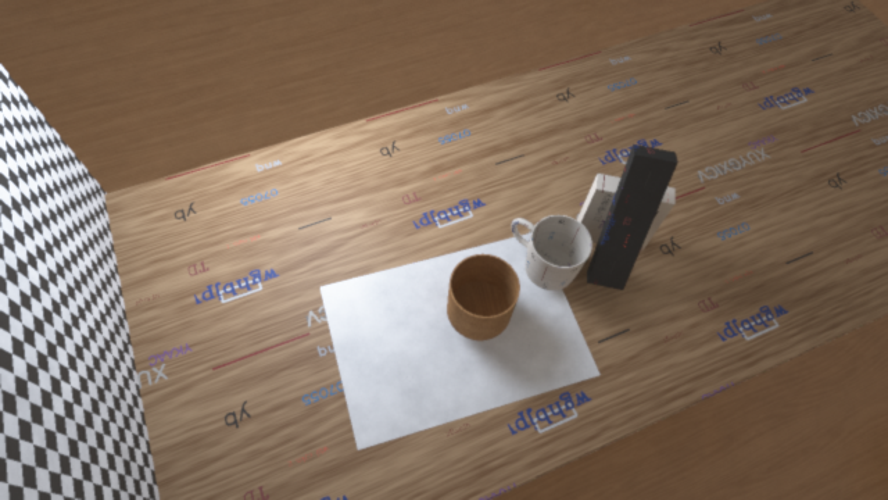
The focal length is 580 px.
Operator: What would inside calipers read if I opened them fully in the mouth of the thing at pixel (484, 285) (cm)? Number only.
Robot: 10.1
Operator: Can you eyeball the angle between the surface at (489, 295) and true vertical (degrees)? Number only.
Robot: 90
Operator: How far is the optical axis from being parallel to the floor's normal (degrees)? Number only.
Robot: 29
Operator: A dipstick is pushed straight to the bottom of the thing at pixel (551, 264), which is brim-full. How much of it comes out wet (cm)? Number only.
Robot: 9.0
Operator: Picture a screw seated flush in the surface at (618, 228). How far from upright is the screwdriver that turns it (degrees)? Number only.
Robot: 69
